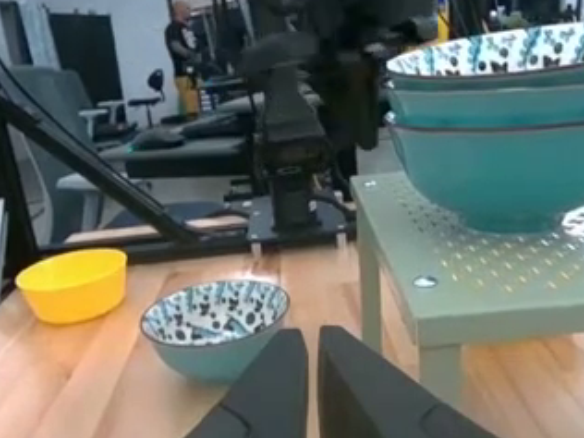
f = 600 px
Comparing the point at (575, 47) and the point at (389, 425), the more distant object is the point at (575, 47).
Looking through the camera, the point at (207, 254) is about 77.9 centimeters away.
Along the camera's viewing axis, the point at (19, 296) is 70.6 centimeters out.
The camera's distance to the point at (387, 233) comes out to 30.5 centimeters.
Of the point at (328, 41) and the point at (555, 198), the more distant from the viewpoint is the point at (328, 41).
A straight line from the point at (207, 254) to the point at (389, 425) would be 72.2 centimeters long.
